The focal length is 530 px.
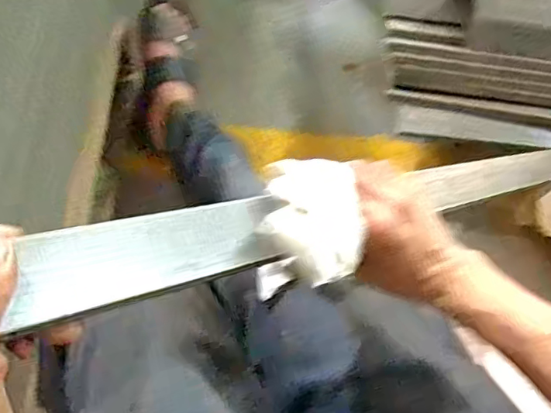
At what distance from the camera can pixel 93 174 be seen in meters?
0.78

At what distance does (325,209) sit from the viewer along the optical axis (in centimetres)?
36.4

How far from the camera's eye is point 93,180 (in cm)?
78.2

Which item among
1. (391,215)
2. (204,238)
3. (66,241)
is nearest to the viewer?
(66,241)

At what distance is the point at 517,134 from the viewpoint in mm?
780

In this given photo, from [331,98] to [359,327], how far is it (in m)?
0.59

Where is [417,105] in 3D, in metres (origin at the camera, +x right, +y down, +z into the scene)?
(0.221, -0.156, 0.800)

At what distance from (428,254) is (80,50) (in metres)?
0.60

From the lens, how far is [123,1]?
96.8 centimetres

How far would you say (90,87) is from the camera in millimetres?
787

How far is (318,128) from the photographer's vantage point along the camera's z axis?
964 millimetres

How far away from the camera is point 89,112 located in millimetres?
785

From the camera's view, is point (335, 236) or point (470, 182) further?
point (470, 182)

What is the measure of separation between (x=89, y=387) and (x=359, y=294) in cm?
23.4

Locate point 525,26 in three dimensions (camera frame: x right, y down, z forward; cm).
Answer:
(39.9, -28.6, 80.0)

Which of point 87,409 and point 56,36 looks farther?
point 56,36

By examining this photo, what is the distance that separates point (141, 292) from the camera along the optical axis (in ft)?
1.03

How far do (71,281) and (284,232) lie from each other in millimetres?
126

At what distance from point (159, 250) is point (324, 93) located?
27.98 inches

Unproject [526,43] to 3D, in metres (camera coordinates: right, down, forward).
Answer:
(0.405, -0.263, 0.811)

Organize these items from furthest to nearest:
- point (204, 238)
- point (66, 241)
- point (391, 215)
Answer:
1. point (391, 215)
2. point (204, 238)
3. point (66, 241)

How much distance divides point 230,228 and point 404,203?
0.442ft

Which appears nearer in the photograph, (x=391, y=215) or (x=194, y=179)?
(x=391, y=215)
